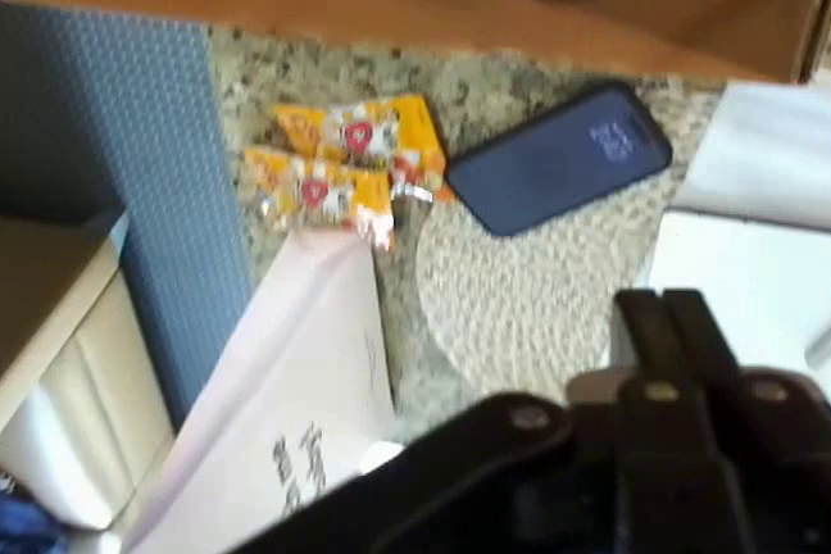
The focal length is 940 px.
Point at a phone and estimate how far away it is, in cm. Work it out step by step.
Location: (557, 160)
Edge pixels: (532, 114), (582, 207)
Size in the image = sqrt((582 - 532)**2 + (207 - 114)**2) = 106 px
Real size ~ 7.5 cm
Distance = focal length * real size / size in the image = 940 * 7.5 / 106 = 66.5 cm
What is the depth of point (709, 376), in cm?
14.0
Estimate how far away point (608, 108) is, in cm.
59.3
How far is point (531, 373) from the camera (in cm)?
79.1
